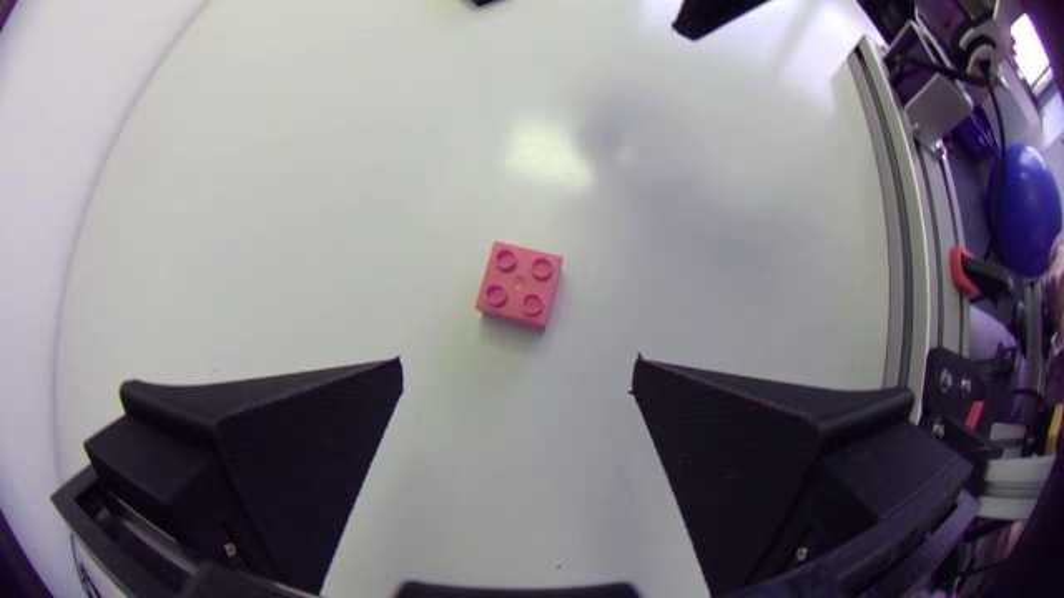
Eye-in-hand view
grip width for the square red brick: 1.2 inches.
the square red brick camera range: 6.3 inches.
